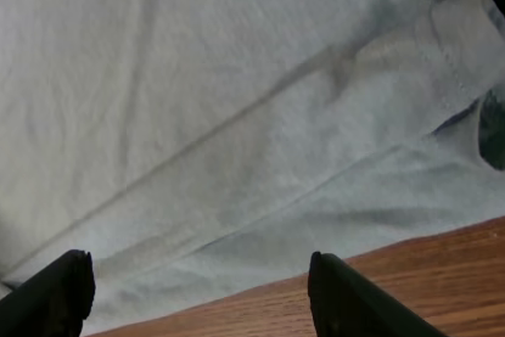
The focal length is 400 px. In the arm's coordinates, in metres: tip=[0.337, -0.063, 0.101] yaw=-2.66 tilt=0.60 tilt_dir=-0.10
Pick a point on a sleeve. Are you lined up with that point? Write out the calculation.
Sleeve: pixel (459, 41)
Where the gripper would land if lowered straight down: (314, 178)
Gap right in the picture ≈ 0.052 m
Gap up in the picture ≈ 0.059 m
Picture right, in the arm's axes = (cos(yaw), sin(yaw)) = (cos(-2.66), sin(-2.66)) = (-0.886, -0.463)
Picture up, in the arm's axes = (-sin(yaw), cos(yaw)) = (0.463, -0.886)
Move = gap right · picture right + gap up · picture up = 0.052 · (-0.886, -0.463) + 0.059 · (0.463, -0.886) = (-0.019, -0.076) m
Goal = tip + move = (0.337, -0.063) + (-0.019, -0.076) = (0.318, -0.139) m
Length of the move = √((-0.019)² + (-0.076)²) = 0.078 m
Lined up (within 0.02 m)? 0.078 ≥ 0.02, so no
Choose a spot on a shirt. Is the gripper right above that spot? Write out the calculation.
Shirt: pixel (156, 52)
Where the gripper would land if lowered straight down: (314, 178)
Gap right in the picture ≈ -0.095 m
Gap up in the picture ≈ 0.062 m
Picture right, in the arm's axes = (cos(yaw), sin(yaw)) = (cos(-2.66), sin(-2.66)) = (-0.886, -0.463)
Picture up, in the arm's axes = (-sin(yaw), cos(yaw)) = (0.463, -0.886)
Move = gap right · picture right + gap up · picture up = -0.095 · (-0.886, -0.463) + 0.062 · (0.463, -0.886) = (0.113, -0.011) m
Goal = tip + move = (0.337, -0.063) + (0.113, -0.011) = (0.450, -0.074) m
Length of the move = √(0.113² + (-0.011)²) = 0.114 m
Lined up (within 0.02 m)? 0.114 ≥ 0.02, so no
